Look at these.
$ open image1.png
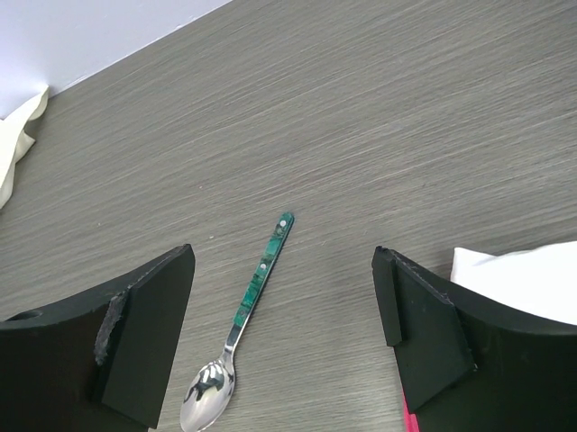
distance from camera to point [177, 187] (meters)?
Its depth is about 0.416 m.
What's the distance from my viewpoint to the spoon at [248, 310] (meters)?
It's roughly 0.324 m from the lens.
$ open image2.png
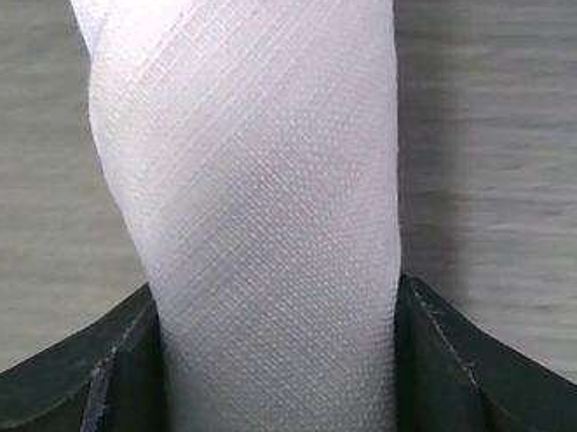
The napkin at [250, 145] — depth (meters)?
The depth is 0.105 m.
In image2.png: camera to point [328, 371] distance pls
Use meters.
0.113 m.
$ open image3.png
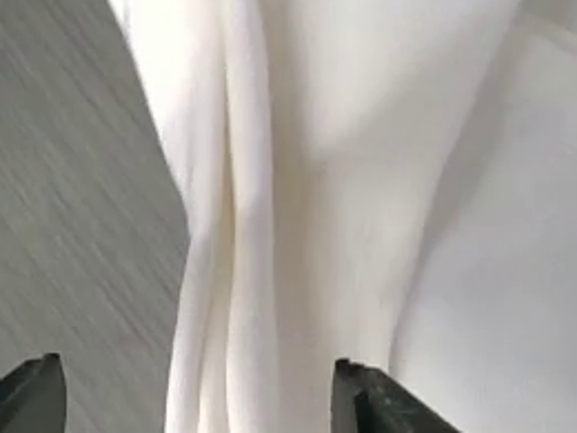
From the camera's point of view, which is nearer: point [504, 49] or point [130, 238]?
I'd say point [504, 49].
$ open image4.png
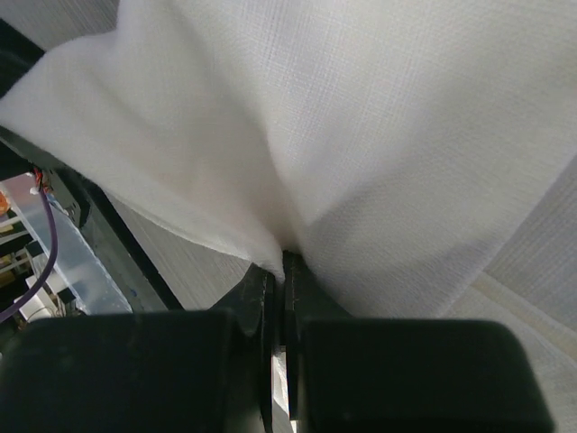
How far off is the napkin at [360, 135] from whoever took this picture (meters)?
Roughly 0.090 m.
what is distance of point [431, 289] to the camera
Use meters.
Estimated at 0.098 m.
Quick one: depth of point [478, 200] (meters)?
Point [478, 200] sits about 0.081 m away.
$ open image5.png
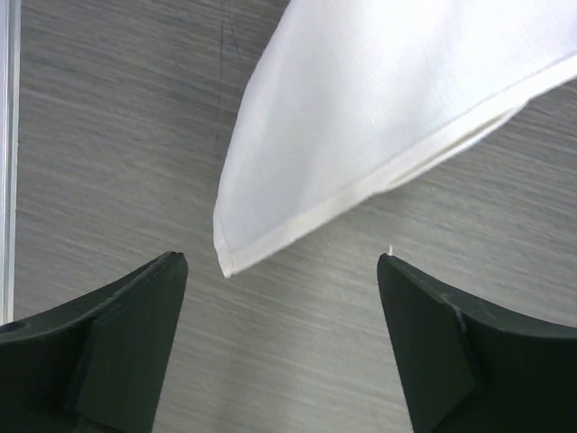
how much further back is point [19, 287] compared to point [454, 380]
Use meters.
That's about 0.175 m.
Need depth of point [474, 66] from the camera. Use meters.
Maybe 0.179 m.
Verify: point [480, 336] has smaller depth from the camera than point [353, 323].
Yes
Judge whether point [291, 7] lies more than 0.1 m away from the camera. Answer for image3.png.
Yes
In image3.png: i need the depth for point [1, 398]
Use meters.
Maybe 0.115 m.
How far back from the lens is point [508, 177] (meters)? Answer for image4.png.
Depth: 0.076 m.
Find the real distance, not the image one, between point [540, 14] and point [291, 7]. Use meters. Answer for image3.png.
My estimate is 0.049 m.
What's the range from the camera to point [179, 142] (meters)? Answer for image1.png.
Approximately 0.437 m.
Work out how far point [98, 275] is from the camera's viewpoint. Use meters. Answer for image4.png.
I'd estimate 0.446 m.
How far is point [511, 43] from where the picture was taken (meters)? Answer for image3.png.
It's about 0.160 m away.
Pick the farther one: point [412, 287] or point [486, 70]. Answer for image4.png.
I'd go with point [412, 287].
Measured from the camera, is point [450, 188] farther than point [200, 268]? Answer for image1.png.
No
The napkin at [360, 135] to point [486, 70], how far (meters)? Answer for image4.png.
Looks like 0.030 m.
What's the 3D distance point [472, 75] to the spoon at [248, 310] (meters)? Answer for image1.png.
They're about 0.301 m apart.
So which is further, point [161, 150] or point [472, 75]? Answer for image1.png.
Point [161, 150] is farther.
